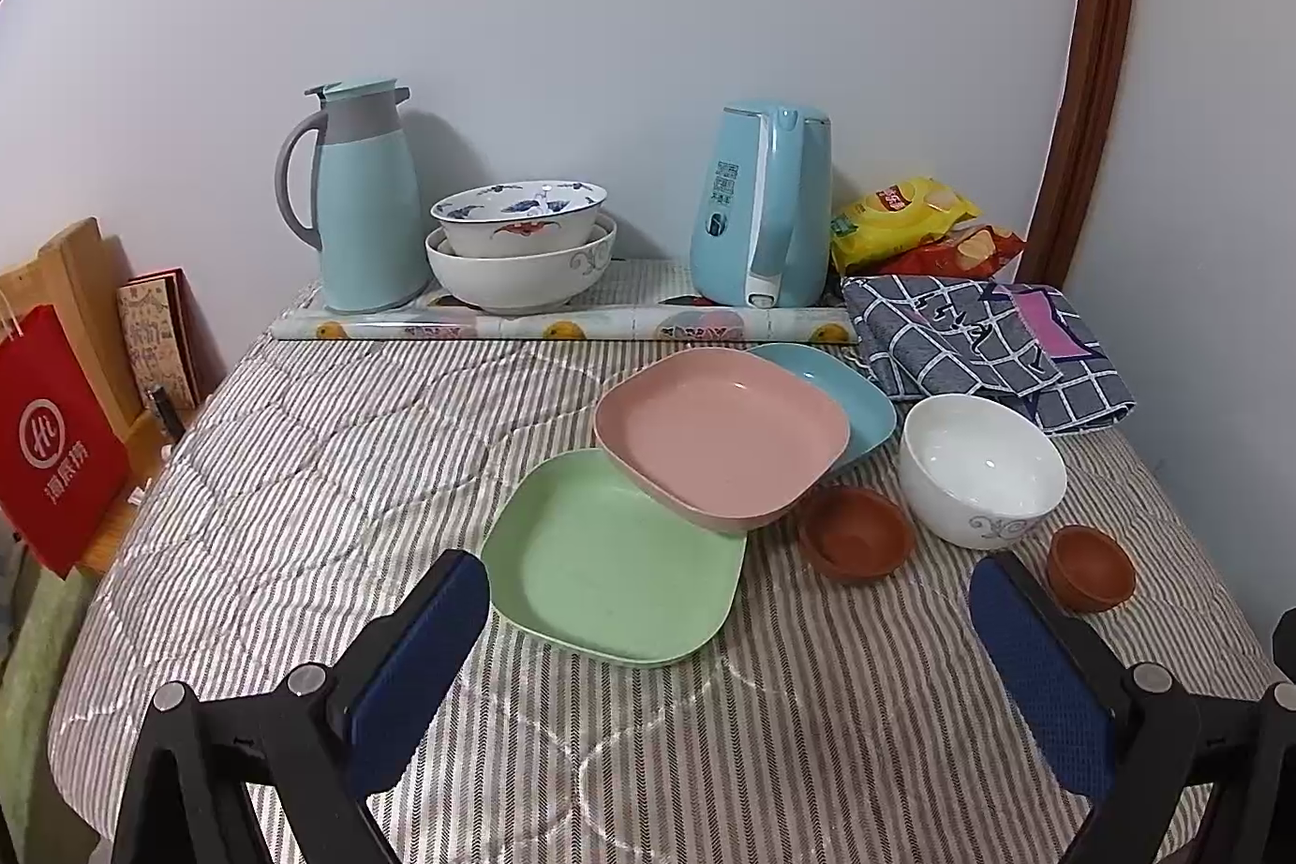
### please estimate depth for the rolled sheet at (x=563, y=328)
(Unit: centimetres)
50.1 centimetres

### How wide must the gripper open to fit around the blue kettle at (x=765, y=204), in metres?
0.130 metres

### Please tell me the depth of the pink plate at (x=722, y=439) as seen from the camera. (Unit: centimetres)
37.7 centimetres

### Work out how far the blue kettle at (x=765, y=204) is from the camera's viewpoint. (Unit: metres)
0.460 metres

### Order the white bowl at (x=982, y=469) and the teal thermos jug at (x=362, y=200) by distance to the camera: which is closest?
The white bowl

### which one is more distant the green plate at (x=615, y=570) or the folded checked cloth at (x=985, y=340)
The folded checked cloth

